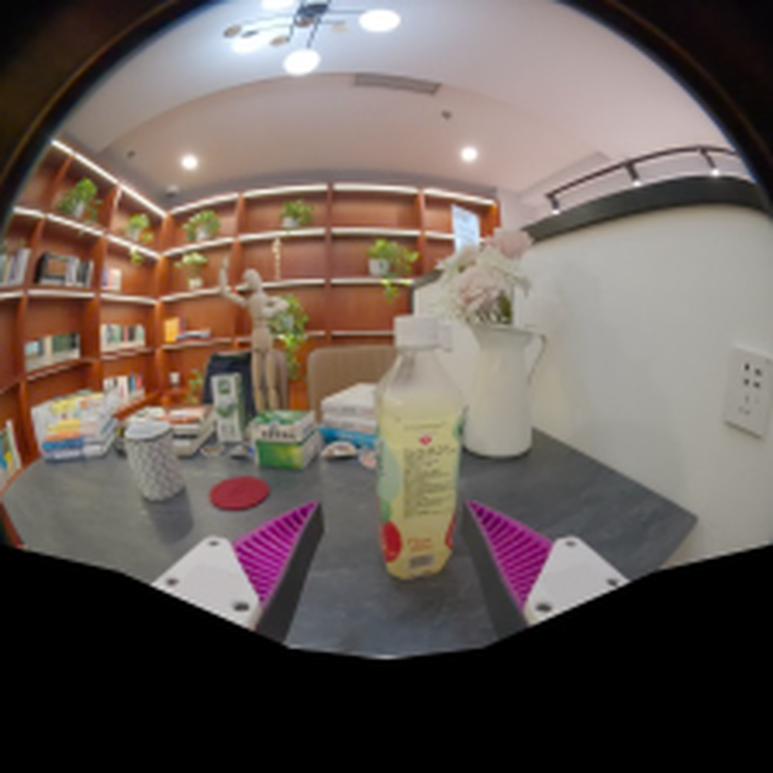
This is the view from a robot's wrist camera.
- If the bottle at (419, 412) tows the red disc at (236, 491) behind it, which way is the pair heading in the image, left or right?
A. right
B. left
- A.
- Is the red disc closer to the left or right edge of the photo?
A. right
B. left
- B.
